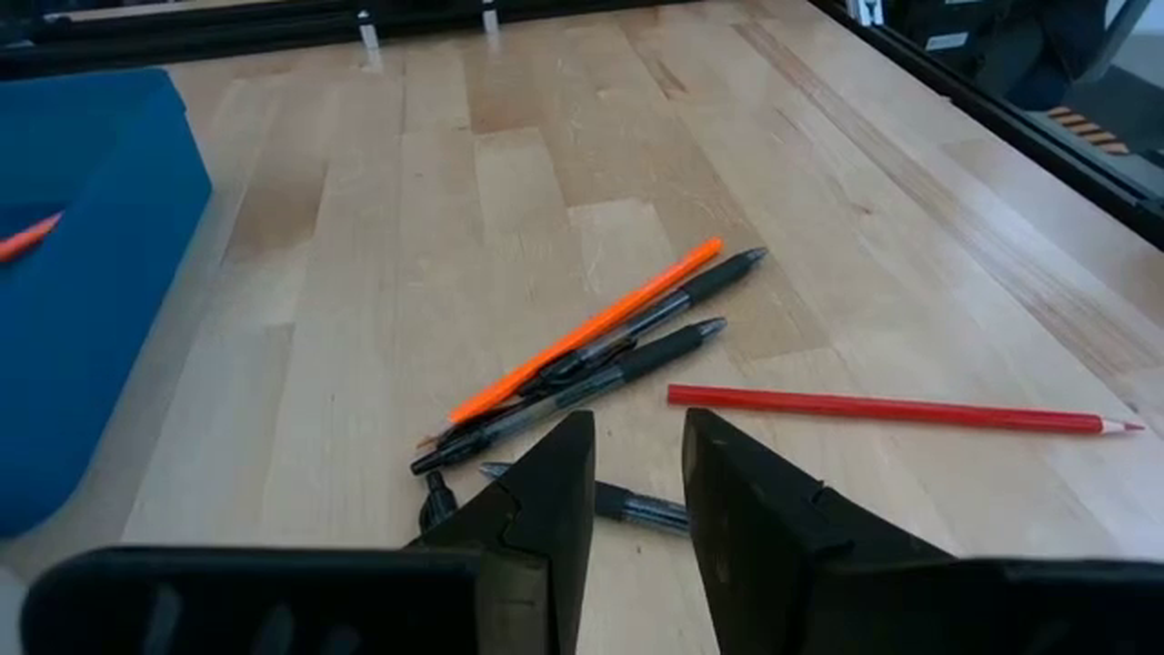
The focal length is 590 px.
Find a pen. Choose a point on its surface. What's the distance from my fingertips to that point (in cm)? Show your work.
Where the fingertips would meet: pixel (641, 436), depth ~ 11.0 cm
Pen: pixel (684, 339), depth ~ 24.7 cm
Ahead = object depth - fingertip depth = 24.7 - 11.0 = 13.7 cm
Right of the fingertips ~ 3.1 cm
Down from the fingertips ~ -1.6 cm
Distance = sqrt(ahead**2 + right**2 + down**2) = sqrt(13.7**2 + 3.1**2 + (-1.6)**2) = 14.1 cm
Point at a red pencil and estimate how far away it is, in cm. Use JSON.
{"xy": [777, 401], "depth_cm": 22.9}
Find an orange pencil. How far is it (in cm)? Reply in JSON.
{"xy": [644, 293], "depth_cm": 27.0}
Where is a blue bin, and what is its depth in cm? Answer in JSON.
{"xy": [106, 246], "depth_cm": 24.2}
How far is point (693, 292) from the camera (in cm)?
26.9
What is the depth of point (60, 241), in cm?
21.5
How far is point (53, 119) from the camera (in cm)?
32.9
